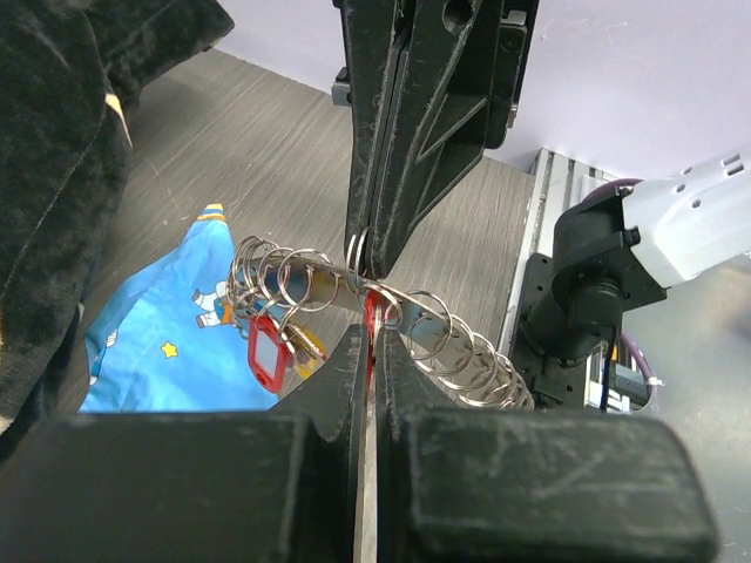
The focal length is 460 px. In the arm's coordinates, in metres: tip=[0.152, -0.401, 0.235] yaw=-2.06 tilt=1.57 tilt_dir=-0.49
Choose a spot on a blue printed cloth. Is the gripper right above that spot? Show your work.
Blue printed cloth: pixel (166, 351)
Where the gripper would land: (314, 506)
Offset right in the picture ≈ -0.116 m
Offset up in the picture ≈ 0.086 m
Picture right, in the arm's axes = (cos(yaw), sin(yaw)) = (cos(-2.06), sin(-2.06)) = (-0.470, -0.883)
Picture up, in the arm's axes = (-sin(yaw), cos(yaw)) = (0.883, -0.470)
Move = offset right × picture right + offset up × picture up = -0.116 × (-0.470, -0.883) + 0.086 × (0.883, -0.470) = (0.130, 0.062) m
Target = tip + move = (0.152, -0.401) + (0.130, 0.062) = (0.282, -0.339) m
Distance to move = √(0.130² + 0.062²) = 0.144 m
Lined up (within 0.02 m)? 0.144 ≥ 0.02, so no
